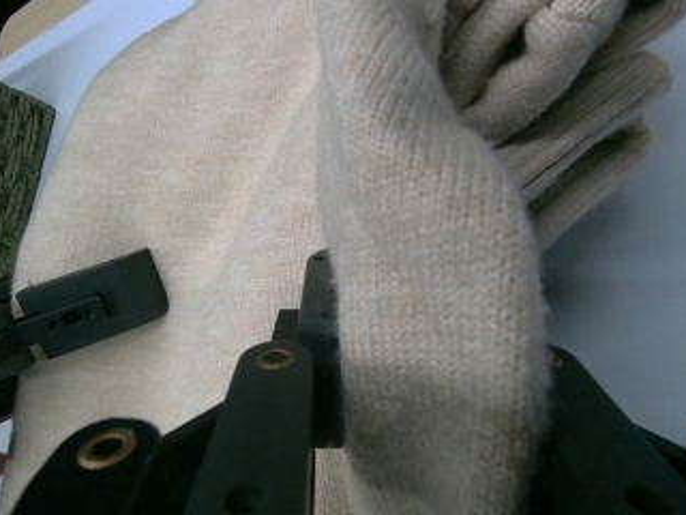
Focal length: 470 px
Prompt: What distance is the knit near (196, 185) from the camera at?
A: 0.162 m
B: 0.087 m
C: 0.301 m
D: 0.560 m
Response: A

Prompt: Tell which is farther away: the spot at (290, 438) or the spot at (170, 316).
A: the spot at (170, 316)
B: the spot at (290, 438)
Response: A

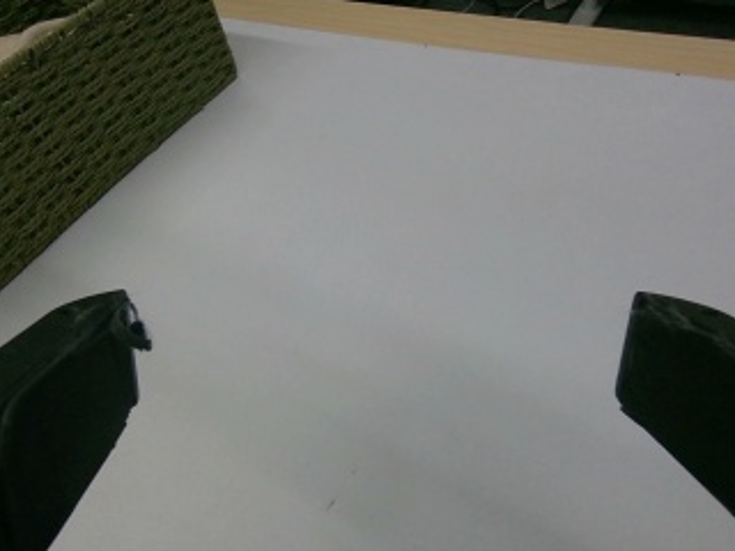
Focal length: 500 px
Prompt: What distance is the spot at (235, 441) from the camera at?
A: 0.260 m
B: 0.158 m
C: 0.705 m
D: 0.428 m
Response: A

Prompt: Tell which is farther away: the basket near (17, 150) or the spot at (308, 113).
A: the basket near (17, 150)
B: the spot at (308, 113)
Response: B

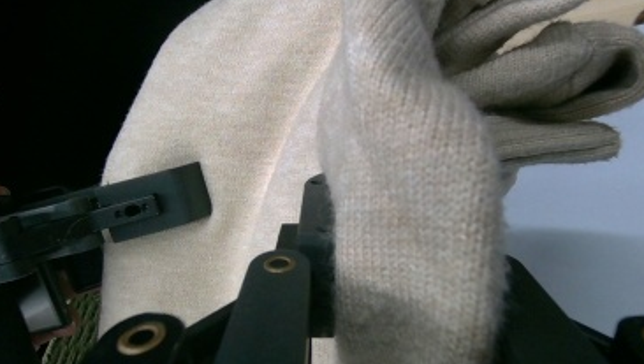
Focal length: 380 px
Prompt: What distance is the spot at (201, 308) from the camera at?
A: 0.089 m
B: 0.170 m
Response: B

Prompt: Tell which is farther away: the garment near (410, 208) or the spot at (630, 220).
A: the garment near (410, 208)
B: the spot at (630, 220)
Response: B

